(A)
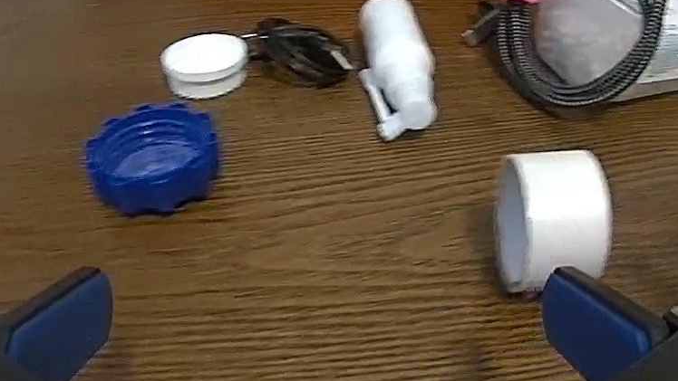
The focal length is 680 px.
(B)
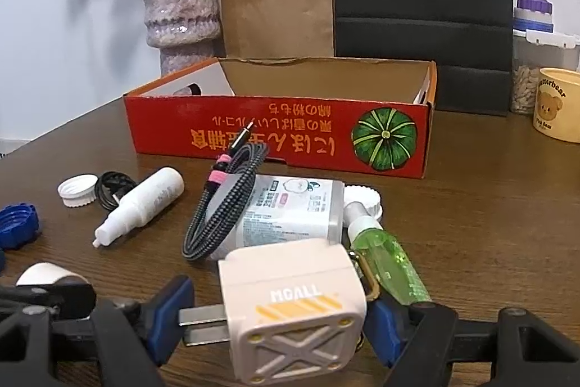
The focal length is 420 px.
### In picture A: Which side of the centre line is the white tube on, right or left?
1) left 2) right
2

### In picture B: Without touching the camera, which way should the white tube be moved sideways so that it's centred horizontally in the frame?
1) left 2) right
2

